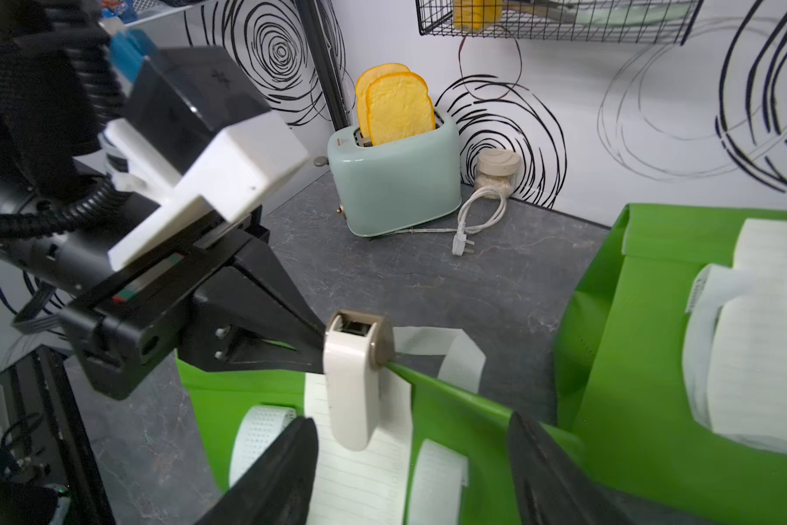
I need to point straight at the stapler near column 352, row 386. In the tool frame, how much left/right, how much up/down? 2.9 centimeters to the left / 2.3 centimeters down
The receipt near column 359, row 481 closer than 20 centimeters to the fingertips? yep
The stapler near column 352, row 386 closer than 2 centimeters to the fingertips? nope
